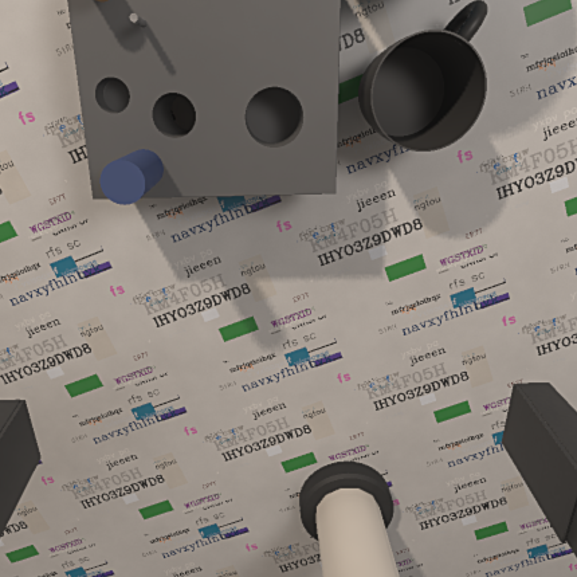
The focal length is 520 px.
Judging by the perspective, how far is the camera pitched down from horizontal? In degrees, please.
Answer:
69
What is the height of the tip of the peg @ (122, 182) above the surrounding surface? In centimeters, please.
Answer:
5.7
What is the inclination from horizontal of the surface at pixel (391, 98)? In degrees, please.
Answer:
0
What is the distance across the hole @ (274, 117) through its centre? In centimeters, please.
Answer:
3.7
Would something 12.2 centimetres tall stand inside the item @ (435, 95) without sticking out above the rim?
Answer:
No.
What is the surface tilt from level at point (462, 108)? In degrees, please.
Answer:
87
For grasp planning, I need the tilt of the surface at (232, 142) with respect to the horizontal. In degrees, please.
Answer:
0
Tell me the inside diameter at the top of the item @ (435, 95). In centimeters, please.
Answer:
7.1
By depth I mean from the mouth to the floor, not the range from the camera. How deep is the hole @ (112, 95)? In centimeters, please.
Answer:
1.8
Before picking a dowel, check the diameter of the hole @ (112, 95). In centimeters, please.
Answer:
2.2
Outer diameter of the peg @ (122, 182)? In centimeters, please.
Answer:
2.4
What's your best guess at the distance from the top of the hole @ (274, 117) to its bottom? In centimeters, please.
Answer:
3.4
